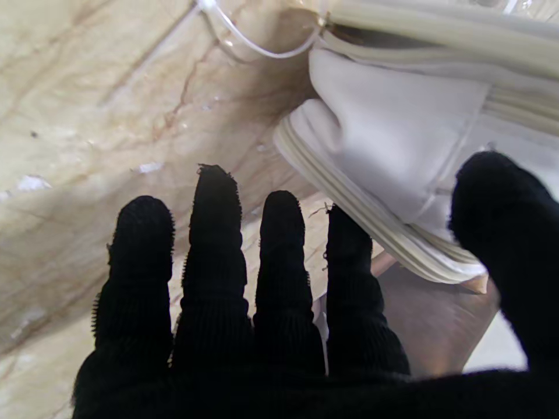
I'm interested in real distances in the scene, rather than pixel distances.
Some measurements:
What is the distance between the spot at pixel (131, 86) and the spot at pixel (264, 98), measured point to point? Use a full sentence.

The segment joining the spot at pixel (131, 86) and the spot at pixel (264, 98) has a length of 7.4 cm.

What is the distance between the spot at pixel (149, 130) and the spot at pixel (24, 399), measured point to point? Use a full sentence.

The segment joining the spot at pixel (149, 130) and the spot at pixel (24, 399) has a length of 19.1 cm.

What is the distance between the spot at pixel (43, 400) and the spot at pixel (76, 355), measured point to point? Use a full sentence.

The segment joining the spot at pixel (43, 400) and the spot at pixel (76, 355) has a length of 4.3 cm.

Report the depth value at the spot at pixel (264, 98). Use a full sentence.

Measured from the camera, the spot at pixel (264, 98) is 17.7 cm away.

How far away does the spot at pixel (149, 130) sit from the point where this was shot? Use a full sentence.

Looking through the camera, the spot at pixel (149, 130) is about 14.1 cm away.

The spot at pixel (131, 86) — depth? Use a full sentence.

The z-distance from the camera to the spot at pixel (131, 86) is 12.4 cm.

Can you tell how far the spot at pixel (43, 400) is from the camera? Use a full sentence.

The camera sees the spot at pixel (43, 400) at a depth of 20.4 cm.

From the camera, how far is the spot at pixel (280, 90)? Use a full sentence.

The depth of the spot at pixel (280, 90) is 18.3 cm.

